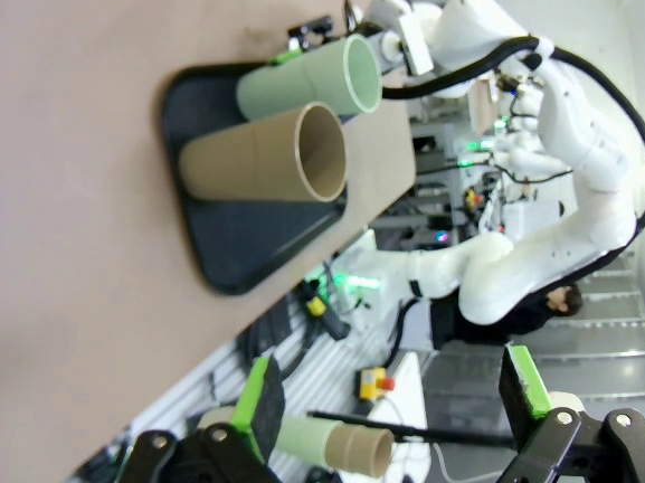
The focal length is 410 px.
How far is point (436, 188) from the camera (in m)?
2.505
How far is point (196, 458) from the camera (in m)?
0.083
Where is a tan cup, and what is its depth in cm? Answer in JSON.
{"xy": [288, 158], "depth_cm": 31.3}
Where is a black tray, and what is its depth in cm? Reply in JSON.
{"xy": [242, 239], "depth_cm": 47.5}
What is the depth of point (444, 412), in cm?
352.2
